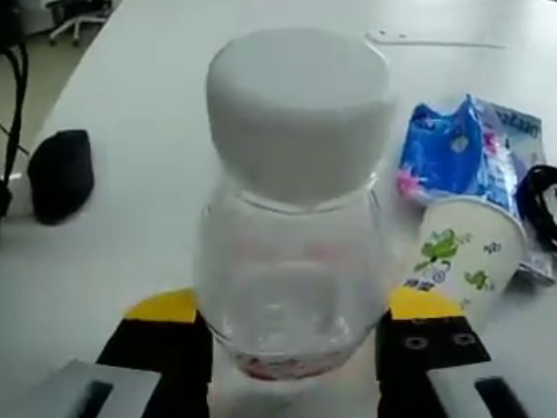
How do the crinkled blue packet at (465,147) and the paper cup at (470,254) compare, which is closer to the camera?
the paper cup
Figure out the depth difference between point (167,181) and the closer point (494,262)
114 mm
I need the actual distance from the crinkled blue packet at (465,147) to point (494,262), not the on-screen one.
129 mm
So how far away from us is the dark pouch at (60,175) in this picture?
235 mm
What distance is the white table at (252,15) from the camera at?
511 mm
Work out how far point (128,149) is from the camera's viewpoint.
290 mm
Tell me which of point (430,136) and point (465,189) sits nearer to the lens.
point (465,189)
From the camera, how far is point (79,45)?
2157 mm
